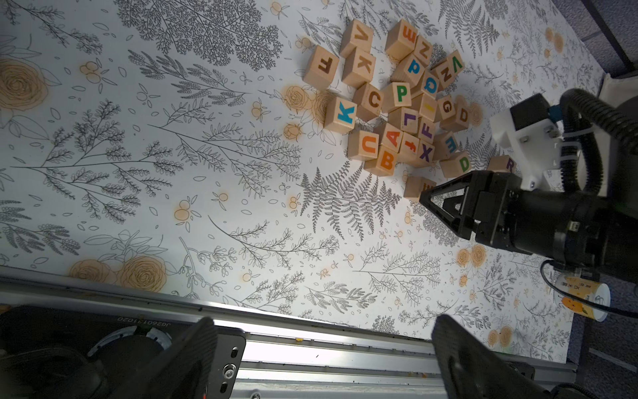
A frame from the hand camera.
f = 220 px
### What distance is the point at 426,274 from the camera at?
36.5 centimeters.

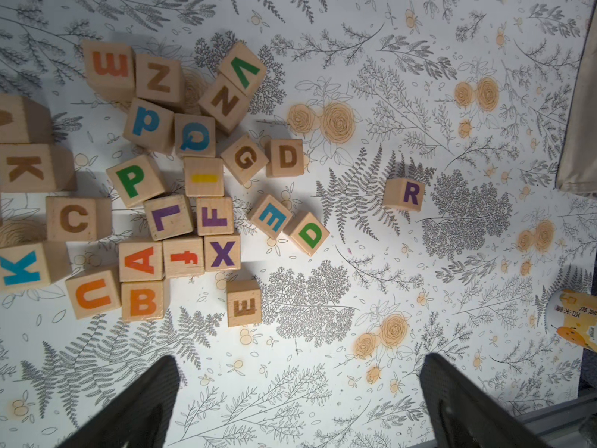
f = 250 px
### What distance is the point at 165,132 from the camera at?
19.2 centimeters.

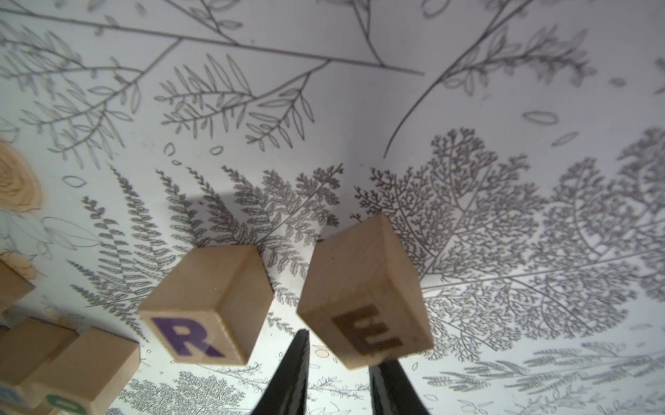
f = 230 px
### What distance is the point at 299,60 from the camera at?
6.0 centimeters.

